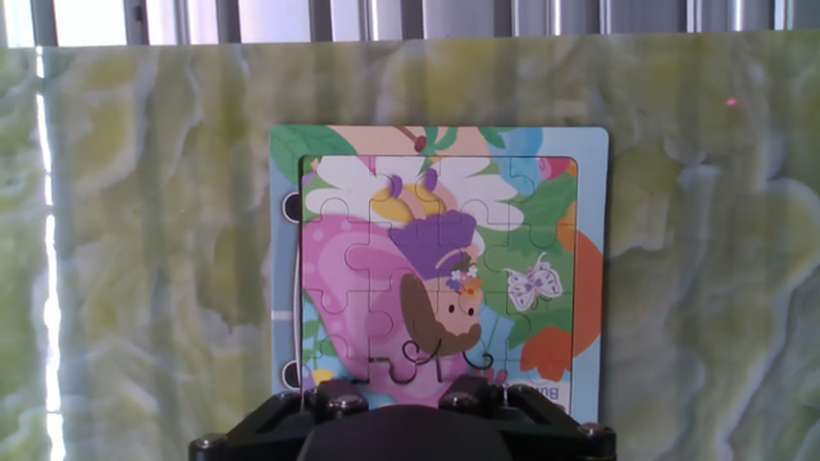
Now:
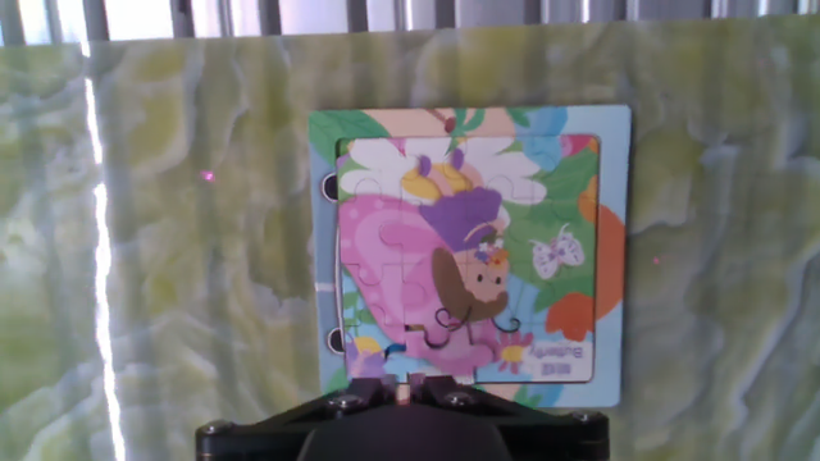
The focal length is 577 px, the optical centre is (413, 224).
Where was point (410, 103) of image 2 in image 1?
[376, 117]
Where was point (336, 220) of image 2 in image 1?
[298, 242]
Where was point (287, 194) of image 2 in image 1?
[241, 212]
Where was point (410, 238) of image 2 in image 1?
[373, 260]
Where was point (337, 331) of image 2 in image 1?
[293, 364]
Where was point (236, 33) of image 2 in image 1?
[192, 41]
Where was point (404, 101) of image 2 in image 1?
[369, 116]
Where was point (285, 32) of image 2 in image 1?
[244, 41]
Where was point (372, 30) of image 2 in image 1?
[336, 39]
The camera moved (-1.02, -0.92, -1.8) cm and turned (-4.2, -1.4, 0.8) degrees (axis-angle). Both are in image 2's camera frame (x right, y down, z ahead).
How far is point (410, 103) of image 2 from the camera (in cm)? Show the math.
In image 1: (376, 117)
Lens distortion: small
With the camera's turn undone = (376, 117) rotated by (4.2, 1.4, -0.8) degrees = (388, 73)
Parallax in y = 73 - 103 = -30 px
Pixels from centre = 73 - 224 = -151 px
Depth = (focal length * move down - pixels from centre * move ahead) / parallax = (577 * (-0.92) - (-151) * (-1.8)) / (-30) = (-530.84 - 271.8) / (-30) = -802.64 / (-30) = 26.8 cm
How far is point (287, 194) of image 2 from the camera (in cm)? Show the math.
In image 1: (241, 212)
Lens distortion: small
With the camera's turn undone = (241, 212) rotated by (4.2, 1.4, -0.8) degrees = (255, 172)
Parallax in x = 255 - 287 = -32 px
Pixels from centre = 255 - 413 = -158 px
Depth = (focal length * move right - pixels from centre * move ahead) / parallax = (577 * (-1.02) - (-158) * (-1.8)) / (-32) = (-588.54 - 284.4) / (-32) = -872.94 / (-32) = 27.3 cm
